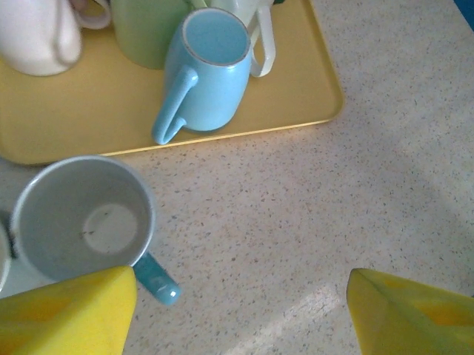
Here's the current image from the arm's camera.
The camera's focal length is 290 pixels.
Quick one: left or right to back the gripper off from the yellow tray at (98, 107)? -> right
Taking the white mug at (40, 32) as the fixed target, in which direction, right or left, must the light blue mug at (208, 62) travel within the frame? -> left
Picture-wise, does getting the white mug at (40, 32) to the yellow tray at (98, 107) require moving it down or up? -> down
